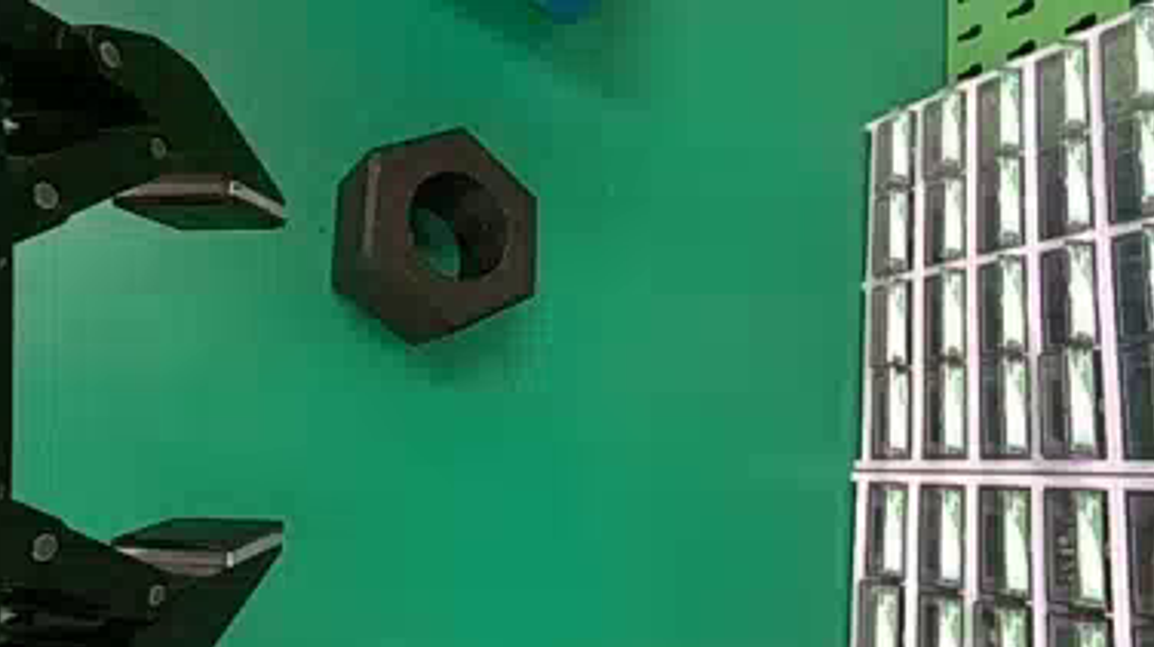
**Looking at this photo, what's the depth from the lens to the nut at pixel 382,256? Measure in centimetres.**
27.9

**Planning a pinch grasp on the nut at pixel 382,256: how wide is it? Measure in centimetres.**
9.2

